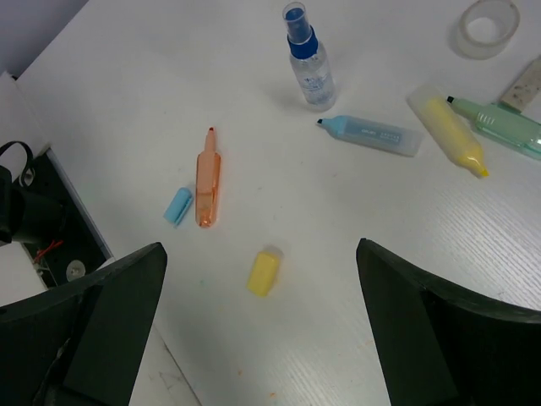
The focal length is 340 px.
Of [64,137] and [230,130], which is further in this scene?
[64,137]

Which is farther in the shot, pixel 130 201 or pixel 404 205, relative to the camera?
pixel 130 201

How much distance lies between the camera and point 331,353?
30.6 cm

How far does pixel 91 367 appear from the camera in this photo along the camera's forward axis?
0.292ft

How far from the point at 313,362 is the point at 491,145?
25.6cm

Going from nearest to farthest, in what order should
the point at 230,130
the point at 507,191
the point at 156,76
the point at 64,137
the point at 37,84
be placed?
the point at 507,191
the point at 230,130
the point at 156,76
the point at 64,137
the point at 37,84

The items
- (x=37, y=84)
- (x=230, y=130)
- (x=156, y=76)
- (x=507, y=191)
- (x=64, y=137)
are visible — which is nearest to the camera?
(x=507, y=191)

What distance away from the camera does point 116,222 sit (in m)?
0.41

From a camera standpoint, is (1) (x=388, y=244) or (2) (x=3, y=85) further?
(2) (x=3, y=85)

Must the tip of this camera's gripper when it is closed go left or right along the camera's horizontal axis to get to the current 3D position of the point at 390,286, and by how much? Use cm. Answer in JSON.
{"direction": "right", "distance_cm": 4.3}

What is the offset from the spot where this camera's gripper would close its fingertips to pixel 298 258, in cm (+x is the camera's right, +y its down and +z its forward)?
(3.2, 3.3, 18.3)

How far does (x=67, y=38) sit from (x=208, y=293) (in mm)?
454

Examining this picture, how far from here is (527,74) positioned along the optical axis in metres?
0.29

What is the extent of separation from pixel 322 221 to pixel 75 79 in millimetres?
419

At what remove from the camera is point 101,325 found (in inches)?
3.69

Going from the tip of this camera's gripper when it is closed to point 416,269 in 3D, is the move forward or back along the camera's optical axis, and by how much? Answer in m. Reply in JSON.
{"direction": "back", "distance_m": 0.044}

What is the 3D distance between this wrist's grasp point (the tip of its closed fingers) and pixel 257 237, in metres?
0.20

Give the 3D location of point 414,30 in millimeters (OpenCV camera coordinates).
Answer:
(146, -180, 339)

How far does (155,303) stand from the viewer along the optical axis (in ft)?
0.44

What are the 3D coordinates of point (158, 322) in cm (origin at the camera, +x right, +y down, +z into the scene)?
(-12.5, 12.9, 36.6)

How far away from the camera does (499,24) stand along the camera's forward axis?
0.999 ft

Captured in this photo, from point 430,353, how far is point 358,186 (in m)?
0.26

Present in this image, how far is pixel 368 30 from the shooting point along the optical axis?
13.98 inches

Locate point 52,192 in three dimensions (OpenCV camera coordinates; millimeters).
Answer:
(-297, -18, 448)

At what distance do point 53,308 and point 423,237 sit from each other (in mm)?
292

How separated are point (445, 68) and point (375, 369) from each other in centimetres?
29.1

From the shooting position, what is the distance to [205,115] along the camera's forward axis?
1.307 ft
